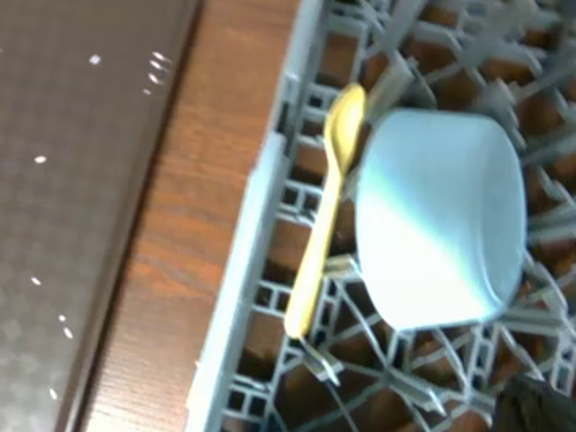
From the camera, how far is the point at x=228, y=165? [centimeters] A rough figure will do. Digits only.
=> 36
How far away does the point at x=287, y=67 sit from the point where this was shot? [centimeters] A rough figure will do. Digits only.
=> 27
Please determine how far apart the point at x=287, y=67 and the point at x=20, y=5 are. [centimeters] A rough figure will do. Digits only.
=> 22
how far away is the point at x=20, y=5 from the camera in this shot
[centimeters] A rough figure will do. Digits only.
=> 36
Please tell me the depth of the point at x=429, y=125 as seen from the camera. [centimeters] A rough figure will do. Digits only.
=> 26
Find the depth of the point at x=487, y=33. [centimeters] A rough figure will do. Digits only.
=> 32
